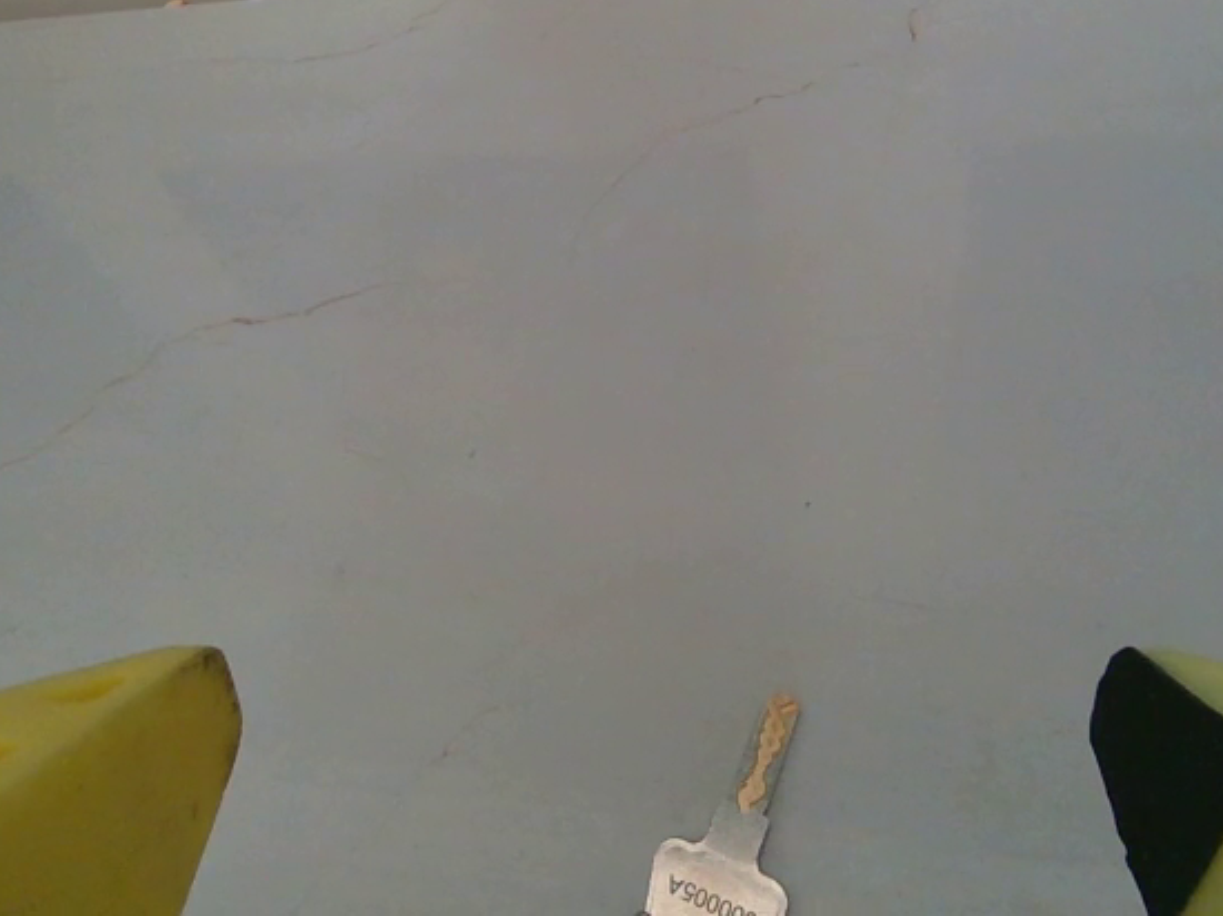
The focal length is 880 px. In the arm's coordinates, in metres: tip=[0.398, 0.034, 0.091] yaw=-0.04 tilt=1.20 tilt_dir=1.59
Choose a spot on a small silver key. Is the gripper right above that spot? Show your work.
Small silver key: pixel (712, 877)
Spot straight below the gripper: (736, 872)
Offset right in the image ≈ -0.004 m
Offset up in the image ≈ -0.001 m
Image right, in the arm's axes = (cos(yaw), sin(yaw)) = (cos(-0.04), sin(-0.04)) = (0.999, -0.040)
Image up, in the arm's axes = (-sin(yaw), cos(yaw)) = (0.040, 0.999)
Move = offset right * image right + offset up * image up = -0.004 * (0.999, -0.040) + (-0.001) * (0.040, 0.999) = (-0.004, -0.001) m
Goal = tip + move = (0.398, 0.034) + (-0.004, -0.001) = (0.394, 0.033) m
Distance to move = sqrt((-0.004)^2 + (-0.001)^2) = 0.004 m
Lined up (within 0.02 m)? 0.004 < 0.02, so yes
